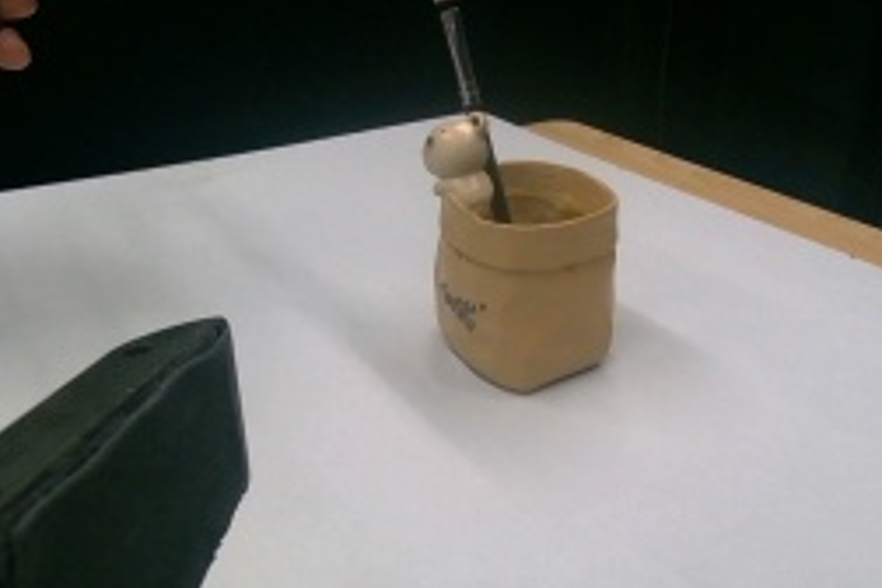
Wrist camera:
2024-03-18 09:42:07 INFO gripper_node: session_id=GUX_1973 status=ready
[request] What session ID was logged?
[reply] The logged session ID is GUX_1973.
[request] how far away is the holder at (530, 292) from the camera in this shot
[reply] 12 inches
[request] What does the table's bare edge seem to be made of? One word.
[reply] Wood
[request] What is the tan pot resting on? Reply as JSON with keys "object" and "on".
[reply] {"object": "tan pot", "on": "white tabletop surface"}
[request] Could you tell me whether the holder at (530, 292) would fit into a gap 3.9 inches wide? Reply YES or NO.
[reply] YES
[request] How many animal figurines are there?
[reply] Just one
